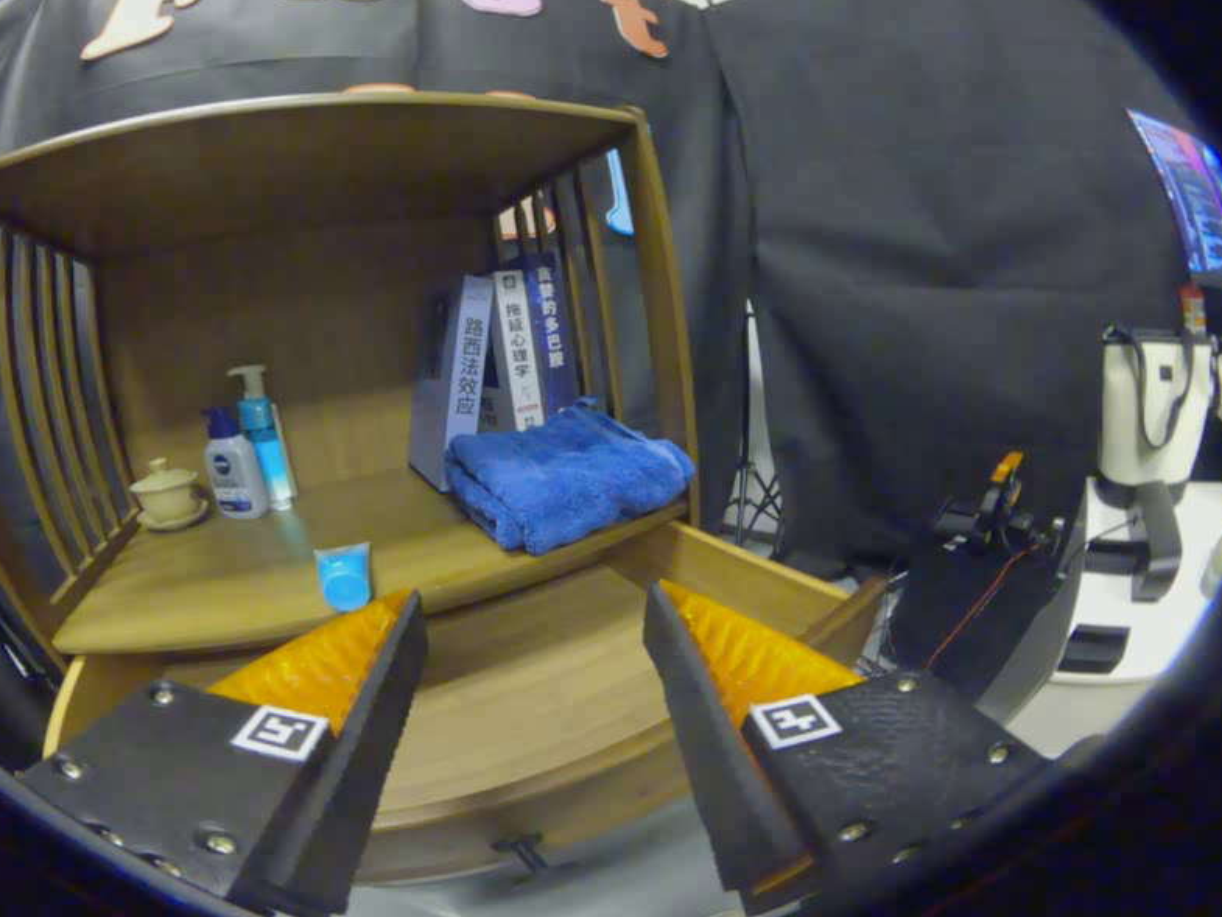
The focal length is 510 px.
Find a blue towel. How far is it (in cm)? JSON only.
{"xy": [567, 477], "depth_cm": 36.1}
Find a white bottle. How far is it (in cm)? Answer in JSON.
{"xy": [229, 453], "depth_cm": 45.4}
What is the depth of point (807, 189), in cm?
100.2
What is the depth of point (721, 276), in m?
1.086
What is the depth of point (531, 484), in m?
0.356
